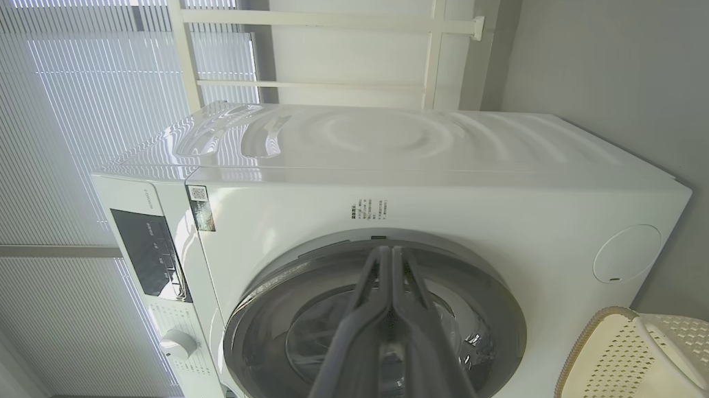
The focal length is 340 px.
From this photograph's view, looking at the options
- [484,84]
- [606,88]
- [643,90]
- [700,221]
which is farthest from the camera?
[484,84]

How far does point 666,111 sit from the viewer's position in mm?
462

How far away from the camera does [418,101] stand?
120.2 cm

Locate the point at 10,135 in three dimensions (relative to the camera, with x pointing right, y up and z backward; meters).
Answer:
(-1.414, 0.262, -1.408)

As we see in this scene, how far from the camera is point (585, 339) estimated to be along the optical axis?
0.460 metres

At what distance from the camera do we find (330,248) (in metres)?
0.425

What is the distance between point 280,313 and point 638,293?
58.2 centimetres

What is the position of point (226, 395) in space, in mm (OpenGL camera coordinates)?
(-237, -365, -624)

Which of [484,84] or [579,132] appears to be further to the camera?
[484,84]

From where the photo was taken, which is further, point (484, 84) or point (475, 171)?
point (484, 84)

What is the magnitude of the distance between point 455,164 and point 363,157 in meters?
0.135

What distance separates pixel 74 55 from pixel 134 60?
0.718 feet

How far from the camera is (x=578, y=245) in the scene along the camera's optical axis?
44.8 cm

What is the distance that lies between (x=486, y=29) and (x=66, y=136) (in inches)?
65.19

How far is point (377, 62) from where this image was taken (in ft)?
3.763

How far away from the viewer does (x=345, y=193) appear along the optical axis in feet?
1.372

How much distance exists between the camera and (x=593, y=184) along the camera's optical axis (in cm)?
42.0

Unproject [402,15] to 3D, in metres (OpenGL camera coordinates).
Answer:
(0.157, 0.598, -1.073)

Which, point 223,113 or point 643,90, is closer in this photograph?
point 643,90

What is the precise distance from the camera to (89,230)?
1.637m

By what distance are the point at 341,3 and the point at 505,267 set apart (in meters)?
0.975

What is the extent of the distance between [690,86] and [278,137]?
618mm

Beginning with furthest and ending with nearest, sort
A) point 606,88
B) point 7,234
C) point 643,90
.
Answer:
point 7,234 → point 606,88 → point 643,90
